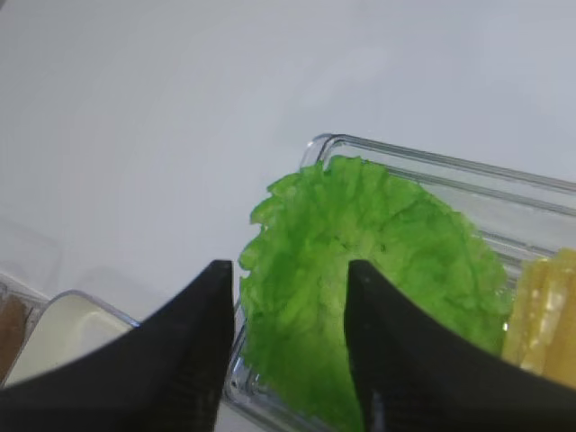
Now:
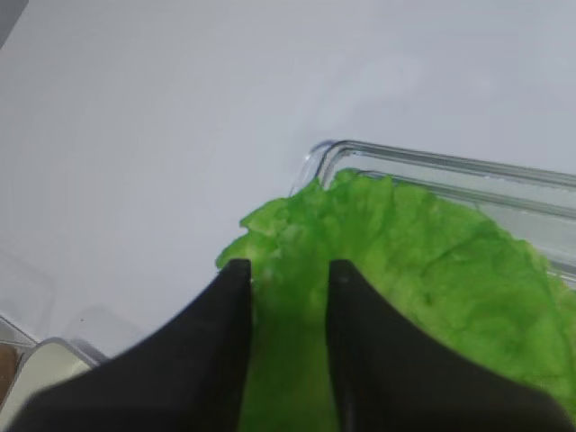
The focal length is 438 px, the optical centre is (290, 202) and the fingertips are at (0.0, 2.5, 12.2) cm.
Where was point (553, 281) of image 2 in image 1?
[477, 241]
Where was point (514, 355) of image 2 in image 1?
[440, 283]
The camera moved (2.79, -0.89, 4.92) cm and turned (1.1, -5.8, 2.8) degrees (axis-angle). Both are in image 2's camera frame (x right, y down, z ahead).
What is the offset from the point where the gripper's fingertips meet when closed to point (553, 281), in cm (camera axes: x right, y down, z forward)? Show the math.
Same point in image 1: (477, 241)
Lens distortion: small
Corrected for the turn = (477, 241) rotated by (-1.1, 5.8, -2.8) degrees = (534, 241)
Parallax in y = 241 - 281 = -40 px
Pixels from centre = 241 - 202 = 39 px
Depth = (focal length · move down - pixels from centre · move ahead) / parallax = (438 · (-0.89) - 39 · 4.92) / (-40) = (-389.82 - 191.88) / (-40) = -581.7 / (-40) = 14.5 cm
Right of the camera = (x - centre x) · depth / focal length = (553 - 290) · 14.5 / 438 = 8.7 cm
Down from the camera = (y - centre y) · depth / focal length = (281 - 202) · 14.5 / 438 = 2.6 cm
Offset = (right, down, depth) - fingertips = (8.7, 2.6, 14.5) - (0.0, 2.5, 12.2) = (8.7, 0.1, 2.3) cm
Between the fingers? no
